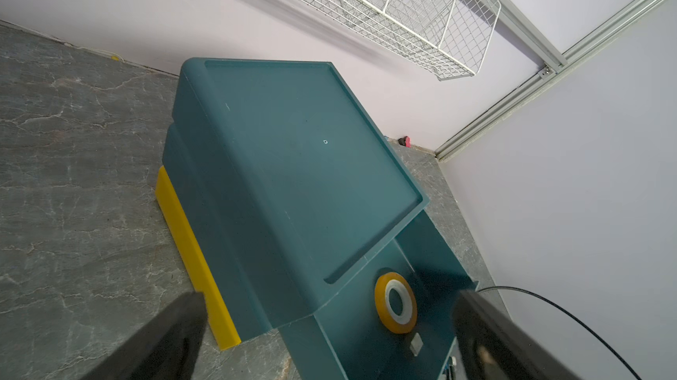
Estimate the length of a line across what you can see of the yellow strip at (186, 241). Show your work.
Physical span ≈ 19.8 cm
Edge pixels: (158, 173), (231, 346)
Apparent span = √((231 - 158)² + (346 - 173)²) = 188 px
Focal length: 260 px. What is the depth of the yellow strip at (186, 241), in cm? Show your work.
Depth = focal length · physical span / apparent span = 260 · 19.8 / 188 = 27.4 cm
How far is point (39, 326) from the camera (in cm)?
24.5
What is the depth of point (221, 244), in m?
0.238
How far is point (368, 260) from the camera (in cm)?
19.9
